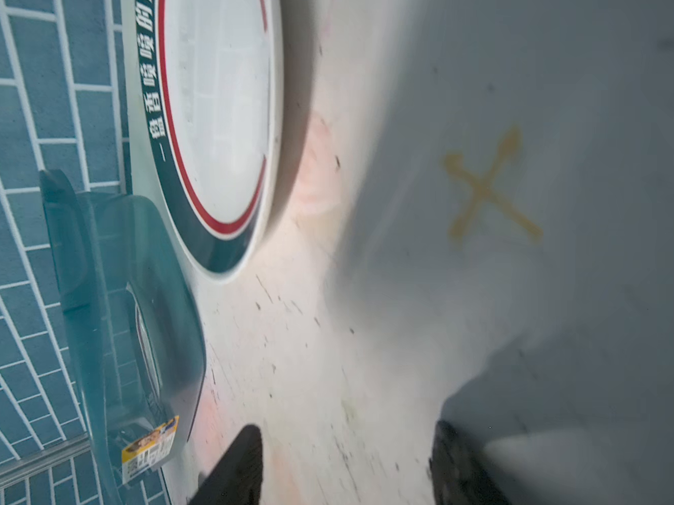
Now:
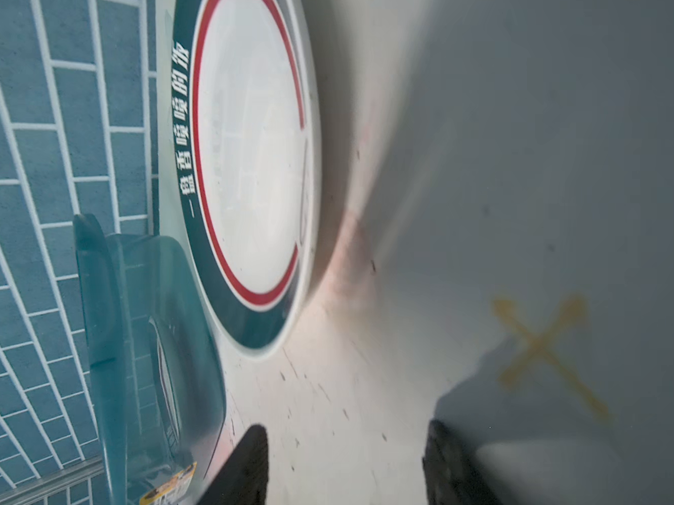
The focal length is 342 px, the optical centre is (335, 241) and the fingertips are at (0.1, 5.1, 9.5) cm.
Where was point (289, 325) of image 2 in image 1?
[256, 240]
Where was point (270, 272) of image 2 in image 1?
[239, 199]
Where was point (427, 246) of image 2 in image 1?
[386, 124]
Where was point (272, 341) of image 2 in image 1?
[240, 260]
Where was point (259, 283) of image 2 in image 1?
[229, 213]
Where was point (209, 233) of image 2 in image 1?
[181, 176]
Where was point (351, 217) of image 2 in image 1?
[317, 118]
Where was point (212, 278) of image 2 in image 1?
[184, 216]
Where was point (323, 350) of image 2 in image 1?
[294, 264]
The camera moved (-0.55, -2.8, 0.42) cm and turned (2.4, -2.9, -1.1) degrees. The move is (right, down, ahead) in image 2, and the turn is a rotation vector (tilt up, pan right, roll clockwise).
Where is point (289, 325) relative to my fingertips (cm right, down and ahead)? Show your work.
In image 1: (256, 240)
Lens distortion: small
Without the rotation = (256, 240) rotated by (-2.4, 2.9, 1.1) degrees = (274, 253)
Disparity in y = 253 - 325 = -72 px
Pixels from centre = 253 - 241 = 12 px
Depth = (focal length * move down - pixels from centre * move ahead) / disparity = (342 * (-2.8) - 12 * 0.42) / (-72) = (-957.6 - 5.04) / (-72) = -962.64 / (-72) = 13.4 cm
Right of the camera: about -1.8 cm
Down from the camera: about 3.1 cm
From the fingertips = (right, down, depth) - fingertips = (-1.8, 3.1, 13.4) - (0.1, 5.1, 9.5) = (-1.9, -2.0, 3.9) cm
Between the fingers? no
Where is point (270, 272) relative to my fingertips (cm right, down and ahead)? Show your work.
In image 1: (239, 199)
Lens distortion: small, but non-square pixels can throw off triangulation
Estimated depth: about 16.5 cm
Right of the camera = (x - centre x) * depth / focal length = (270 - 335) * 16.5 / 342 = -3.1 cm
Down from the camera = (y - centre y) * depth / focal length = (272 - 241) * 16.5 / 342 = 1.5 cm
From the fingertips = (right, down, depth) - fingertips = (-3.1, 1.5, 16.5) - (0.1, 5.1, 9.5) = (-3.2, -3.6, 7.0) cm
Between the fingers? no
